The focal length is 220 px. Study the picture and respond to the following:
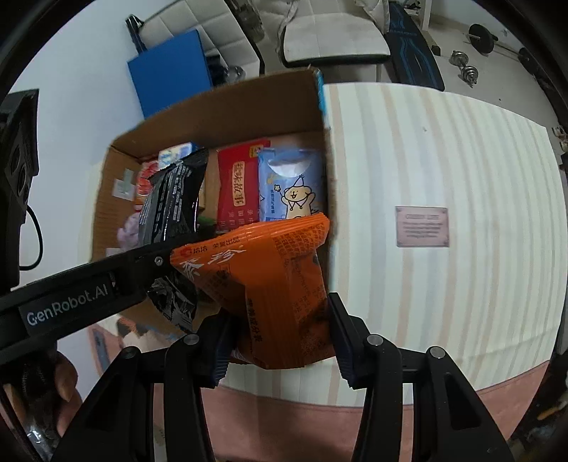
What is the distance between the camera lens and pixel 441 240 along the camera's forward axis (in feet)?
0.707

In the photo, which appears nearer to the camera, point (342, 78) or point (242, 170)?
point (242, 170)

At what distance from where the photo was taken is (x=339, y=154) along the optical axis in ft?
0.837

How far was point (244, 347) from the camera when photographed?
0.094 metres

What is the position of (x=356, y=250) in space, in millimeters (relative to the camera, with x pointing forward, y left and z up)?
(246, -87, -11)

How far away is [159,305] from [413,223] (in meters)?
0.270

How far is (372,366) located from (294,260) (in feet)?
0.169

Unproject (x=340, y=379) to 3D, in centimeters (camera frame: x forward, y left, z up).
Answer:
(24.1, -7.7, -18.3)

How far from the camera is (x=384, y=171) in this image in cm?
23.9

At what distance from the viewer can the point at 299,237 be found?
0.085m

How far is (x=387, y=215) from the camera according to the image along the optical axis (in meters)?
0.237

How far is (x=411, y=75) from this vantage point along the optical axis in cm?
75.8

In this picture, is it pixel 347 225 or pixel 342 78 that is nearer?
pixel 347 225

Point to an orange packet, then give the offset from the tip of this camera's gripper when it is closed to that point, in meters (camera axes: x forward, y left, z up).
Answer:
(269,284), offset (-0.047, 0.006, 0.020)

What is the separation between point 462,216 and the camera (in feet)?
0.679

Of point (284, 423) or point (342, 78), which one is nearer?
point (284, 423)

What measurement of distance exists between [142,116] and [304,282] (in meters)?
0.909

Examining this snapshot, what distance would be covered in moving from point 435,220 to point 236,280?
24.8 centimetres
